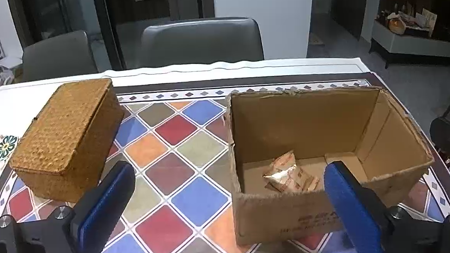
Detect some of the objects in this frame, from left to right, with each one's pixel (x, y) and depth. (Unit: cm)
brown cardboard box: [62, 155], 29.3 cm
dark gray chair: [69, 54], 73.4 cm
dark gray chair: [203, 41], 69.0 cm
brown snack packet: [283, 174], 32.0 cm
brown cardboard box: [366, 129], 34.2 cm

